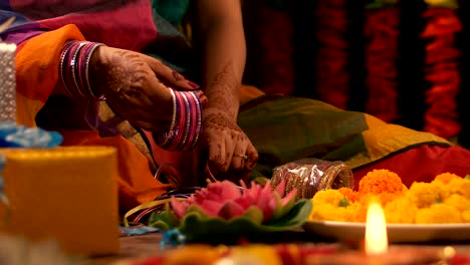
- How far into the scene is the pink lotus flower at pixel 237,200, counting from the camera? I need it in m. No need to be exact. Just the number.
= 1.2
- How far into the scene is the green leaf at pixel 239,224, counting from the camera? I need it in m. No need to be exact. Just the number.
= 1.2
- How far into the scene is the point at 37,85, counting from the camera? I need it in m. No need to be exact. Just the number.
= 1.6
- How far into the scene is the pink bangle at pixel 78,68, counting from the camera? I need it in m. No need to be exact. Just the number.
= 1.6
